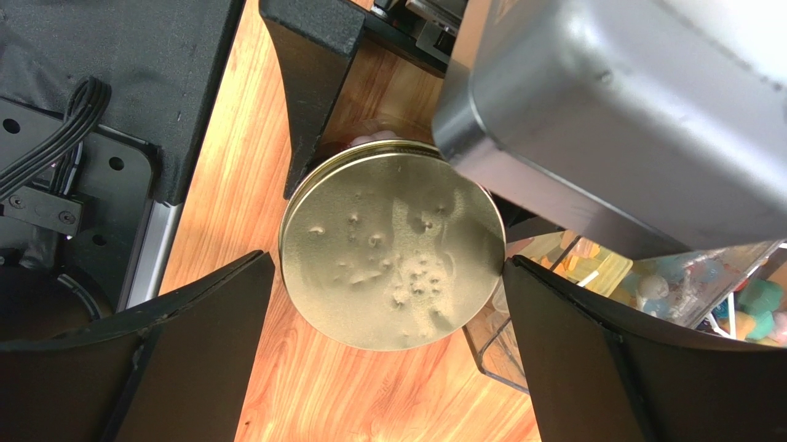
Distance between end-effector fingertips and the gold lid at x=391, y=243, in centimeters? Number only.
1.0
